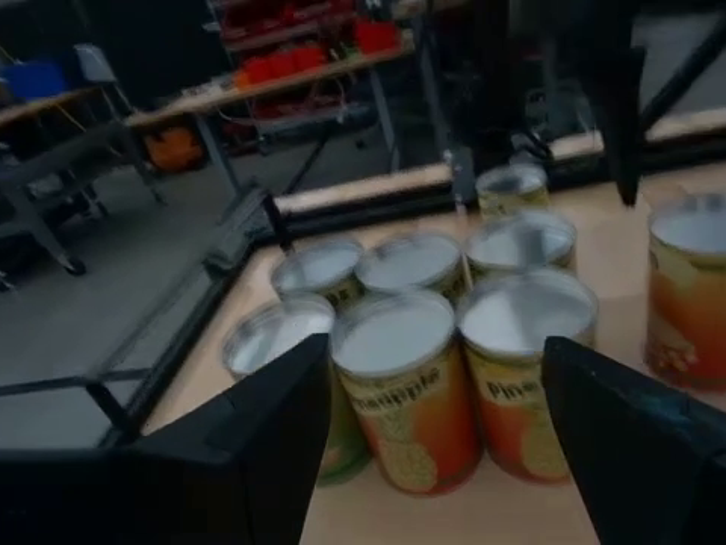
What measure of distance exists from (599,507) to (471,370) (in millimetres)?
165

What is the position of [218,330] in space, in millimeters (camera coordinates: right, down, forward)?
(-165, 67, 578)

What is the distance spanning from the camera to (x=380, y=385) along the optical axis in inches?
9.08

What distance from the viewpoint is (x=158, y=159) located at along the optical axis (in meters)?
4.623

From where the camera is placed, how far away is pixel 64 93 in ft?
11.330

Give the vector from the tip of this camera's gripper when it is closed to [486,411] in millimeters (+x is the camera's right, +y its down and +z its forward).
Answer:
(44, 51, 137)

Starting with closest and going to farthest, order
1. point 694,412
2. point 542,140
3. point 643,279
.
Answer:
point 694,412
point 643,279
point 542,140

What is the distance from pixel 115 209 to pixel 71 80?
3.833 ft

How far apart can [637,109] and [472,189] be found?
1.445 feet

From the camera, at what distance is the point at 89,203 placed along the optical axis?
13.740 ft

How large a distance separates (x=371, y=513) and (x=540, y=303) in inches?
5.86

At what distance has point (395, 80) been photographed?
3.378m

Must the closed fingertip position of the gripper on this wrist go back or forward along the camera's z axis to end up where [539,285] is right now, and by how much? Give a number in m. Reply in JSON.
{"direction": "forward", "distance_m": 0.138}

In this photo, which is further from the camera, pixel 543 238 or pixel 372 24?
pixel 372 24

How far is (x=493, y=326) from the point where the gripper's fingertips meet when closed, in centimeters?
13.2

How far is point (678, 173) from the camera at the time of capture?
57.1 centimetres

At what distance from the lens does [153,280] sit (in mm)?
2935

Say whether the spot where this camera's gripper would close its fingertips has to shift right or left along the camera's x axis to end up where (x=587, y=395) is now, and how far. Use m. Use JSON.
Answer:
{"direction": "right", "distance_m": 0.020}

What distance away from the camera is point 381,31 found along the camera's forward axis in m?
2.959

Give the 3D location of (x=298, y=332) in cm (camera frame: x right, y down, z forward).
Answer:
(-3.4, 3.2, 27.0)

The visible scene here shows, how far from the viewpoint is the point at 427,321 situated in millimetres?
246

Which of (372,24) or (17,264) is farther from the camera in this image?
(17,264)

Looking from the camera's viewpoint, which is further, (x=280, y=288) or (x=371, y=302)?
(x=280, y=288)

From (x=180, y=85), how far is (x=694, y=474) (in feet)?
12.854

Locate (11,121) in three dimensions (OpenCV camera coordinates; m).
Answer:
(-2.203, -0.947, 3.258)

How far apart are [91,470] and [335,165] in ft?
11.997

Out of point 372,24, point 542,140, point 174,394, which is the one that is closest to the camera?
point 174,394
